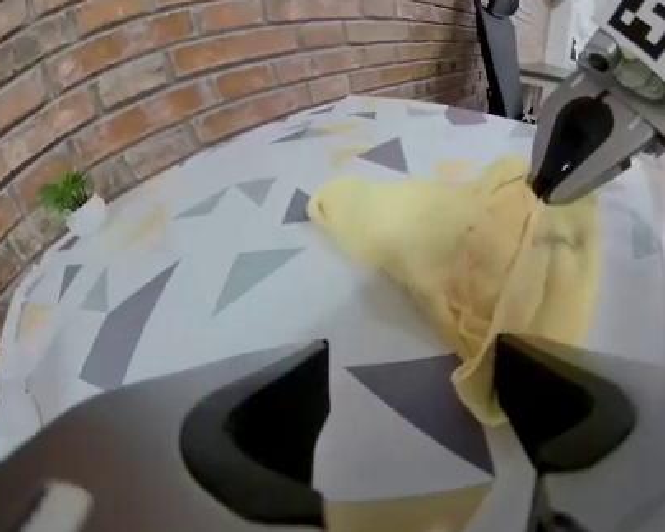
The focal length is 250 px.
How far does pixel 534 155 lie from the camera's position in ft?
0.492

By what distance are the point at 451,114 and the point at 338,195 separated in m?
0.306

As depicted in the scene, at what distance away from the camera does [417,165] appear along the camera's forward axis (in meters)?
0.241

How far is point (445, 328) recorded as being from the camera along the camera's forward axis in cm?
12.2

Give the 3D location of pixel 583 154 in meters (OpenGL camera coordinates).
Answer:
(0.184, 0.079, -0.109)

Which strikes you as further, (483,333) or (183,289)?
(183,289)

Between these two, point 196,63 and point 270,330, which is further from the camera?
point 196,63

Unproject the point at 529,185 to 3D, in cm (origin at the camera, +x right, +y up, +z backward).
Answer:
(16.6, 6.6, -15.8)

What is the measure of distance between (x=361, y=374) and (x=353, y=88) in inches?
24.02

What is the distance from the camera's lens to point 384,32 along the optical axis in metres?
0.446

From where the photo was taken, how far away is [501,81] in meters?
0.530

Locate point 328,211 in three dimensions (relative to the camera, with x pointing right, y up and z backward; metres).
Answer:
(-0.004, 0.043, -0.198)

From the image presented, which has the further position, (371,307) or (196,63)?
(196,63)

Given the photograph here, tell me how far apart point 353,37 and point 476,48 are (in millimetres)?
696

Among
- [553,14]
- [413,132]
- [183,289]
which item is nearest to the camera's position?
[183,289]

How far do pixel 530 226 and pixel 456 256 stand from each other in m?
0.066

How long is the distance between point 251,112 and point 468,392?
51.9cm

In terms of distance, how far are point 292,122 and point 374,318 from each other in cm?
43.6

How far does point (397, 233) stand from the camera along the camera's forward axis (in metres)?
0.162

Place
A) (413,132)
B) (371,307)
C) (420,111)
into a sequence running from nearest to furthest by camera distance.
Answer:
1. (371,307)
2. (413,132)
3. (420,111)

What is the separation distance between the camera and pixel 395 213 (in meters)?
0.171

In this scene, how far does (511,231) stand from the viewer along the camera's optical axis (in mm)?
140

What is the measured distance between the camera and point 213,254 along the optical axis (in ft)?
0.699
